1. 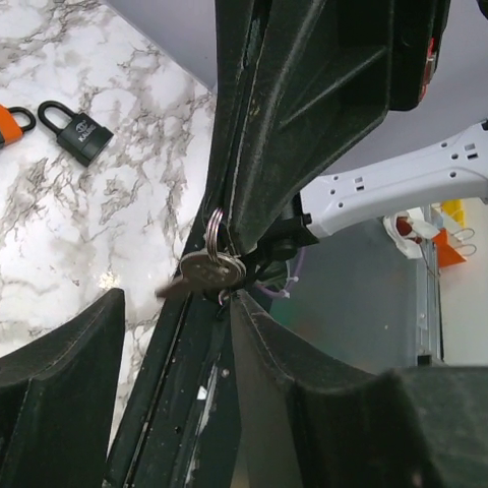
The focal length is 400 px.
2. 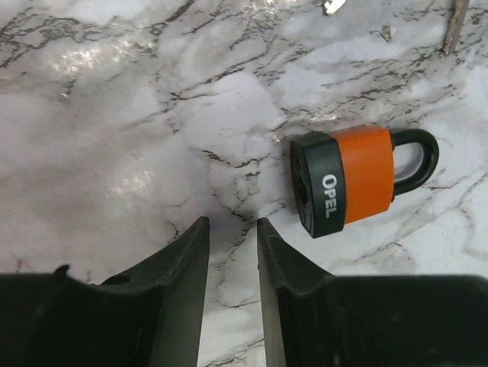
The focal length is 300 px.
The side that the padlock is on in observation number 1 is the left.
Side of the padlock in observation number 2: right.
